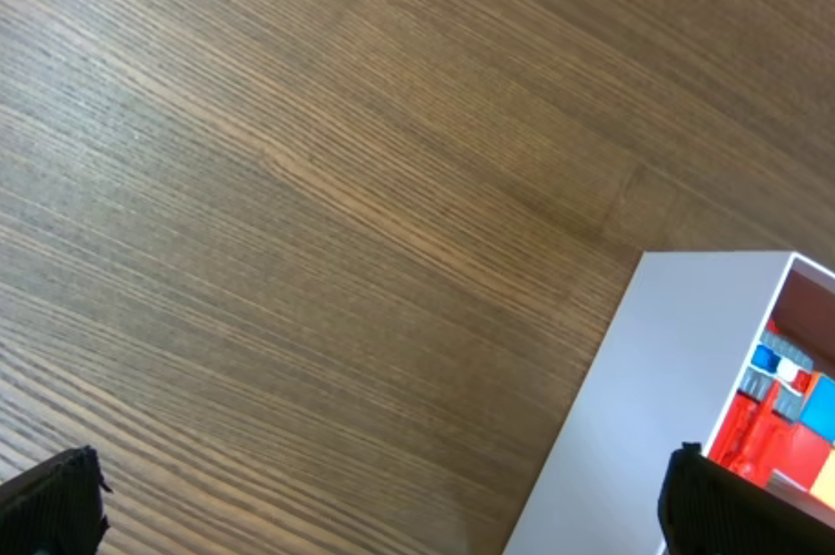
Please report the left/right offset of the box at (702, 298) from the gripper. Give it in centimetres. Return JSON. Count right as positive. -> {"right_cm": 13.5}
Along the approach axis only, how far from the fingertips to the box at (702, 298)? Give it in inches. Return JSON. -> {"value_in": 5.9}
